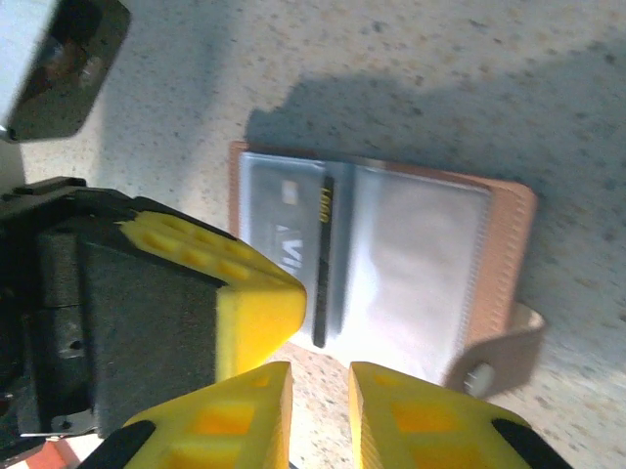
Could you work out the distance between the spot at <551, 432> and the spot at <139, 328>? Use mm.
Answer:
roughly 152 mm
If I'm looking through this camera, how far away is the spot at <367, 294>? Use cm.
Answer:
roughly 16.8 cm
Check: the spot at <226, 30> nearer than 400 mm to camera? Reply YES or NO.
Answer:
YES
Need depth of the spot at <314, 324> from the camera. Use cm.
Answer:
roughly 19.2 cm
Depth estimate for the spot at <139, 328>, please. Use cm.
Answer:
roughly 10.1 cm
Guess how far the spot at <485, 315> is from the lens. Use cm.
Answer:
roughly 13.4 cm
